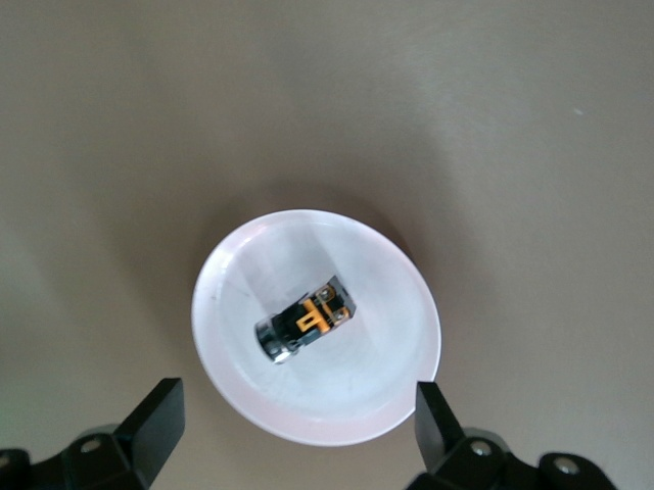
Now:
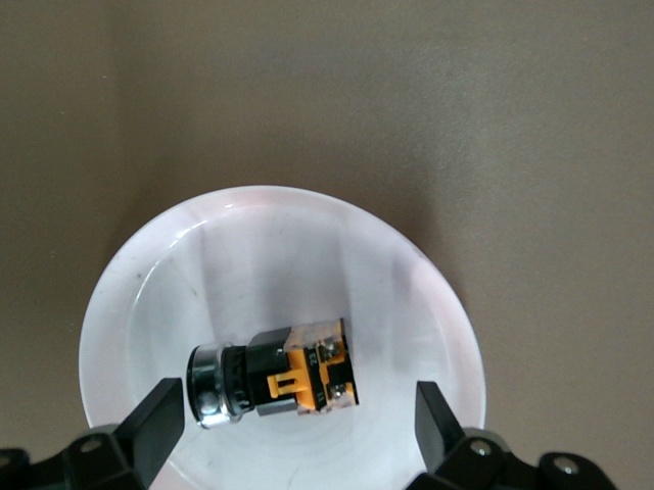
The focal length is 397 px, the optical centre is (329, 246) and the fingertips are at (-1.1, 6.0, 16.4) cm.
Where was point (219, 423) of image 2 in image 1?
[286, 357]
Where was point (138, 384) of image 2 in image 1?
[238, 361]
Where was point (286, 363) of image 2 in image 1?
[304, 310]
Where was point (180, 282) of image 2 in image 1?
[237, 292]
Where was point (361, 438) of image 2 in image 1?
[378, 342]
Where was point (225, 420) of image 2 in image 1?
[288, 354]
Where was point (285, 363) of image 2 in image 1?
[304, 311]
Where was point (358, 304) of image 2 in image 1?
[339, 263]
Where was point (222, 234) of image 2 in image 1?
[248, 255]
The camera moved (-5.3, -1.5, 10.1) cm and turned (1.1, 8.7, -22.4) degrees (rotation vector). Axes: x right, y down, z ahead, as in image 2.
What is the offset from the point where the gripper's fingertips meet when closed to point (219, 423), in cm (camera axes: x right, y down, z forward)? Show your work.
Match in image 1: (286, 357)
Lens distortion: small
Without the rotation = (286, 357) rotated by (-1.1, -8.7, 22.4) degrees = (182, 331)
Shift in y = 331 - 423 = -92 px
Pixels from centre = 331 - 246 = 85 px
Depth = (focal length * move down - pixels from centre * move ahead) / shift = (397 * (-1.5) - 85 * 10.1) / (-92) = (-595.5 - 858.5) / (-92) = -1454 / (-92) = 15.8 cm
Right of the camera = (x - centre x) * depth / focal length = (219 - 329) * 15.8 / 397 = -4.4 cm
Down from the camera = (y - centre y) * depth / focal length = (423 - 246) * 15.8 / 397 = 7.0 cm
From the fingertips = (right, down, depth) - fingertips = (-4.4, 7.0, 15.8) - (-1.1, 6.0, 16.4) = (-3.3, 1.0, -0.6) cm
Between the fingers? maybe
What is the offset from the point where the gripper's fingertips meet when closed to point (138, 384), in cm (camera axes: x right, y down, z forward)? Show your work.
Match in image 1: (238, 361)
Lens distortion: small
Without the rotation = (238, 361) rotated by (-1.1, -8.7, 22.4) degrees = (131, 318)
Shift in y = 318 - 384 = -66 px
Pixels from centre = 318 - 246 = 72 px
Depth = (focal length * move down - pixels from centre * move ahead) / shift = (397 * (-1.5) - 72 * 10.1) / (-66) = (-595.5 - 727.2) / (-66) = -1322.7 / (-66) = 20.0 cm
Right of the camera = (x - centre x) * depth / focal length = (138 - 329) * 20.0 / 397 = -9.6 cm
Down from the camera = (y - centre y) * depth / focal length = (384 - 246) * 20.0 / 397 = 7.0 cm
From the fingertips = (right, down, depth) - fingertips = (-9.6, 7.0, 20.0) - (-1.1, 6.0, 16.4) = (-8.5, 1.0, 3.6) cm
Between the fingers? no
